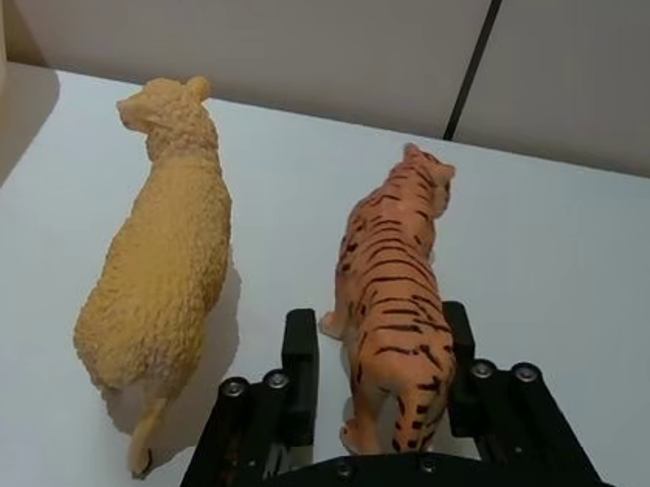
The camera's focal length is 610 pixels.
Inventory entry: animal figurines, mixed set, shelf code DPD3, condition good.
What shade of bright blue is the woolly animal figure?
It's not blue, it's yellow.

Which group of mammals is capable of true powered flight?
Bats are the only mammals capable of true powered flight.

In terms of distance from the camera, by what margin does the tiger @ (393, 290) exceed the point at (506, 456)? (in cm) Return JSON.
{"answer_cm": 2.6}

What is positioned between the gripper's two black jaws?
A toy tiger is between the jaws.

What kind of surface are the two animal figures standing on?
They are standing on a smooth, white surface.

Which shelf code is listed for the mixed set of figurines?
The shelf code listed is DPD3.

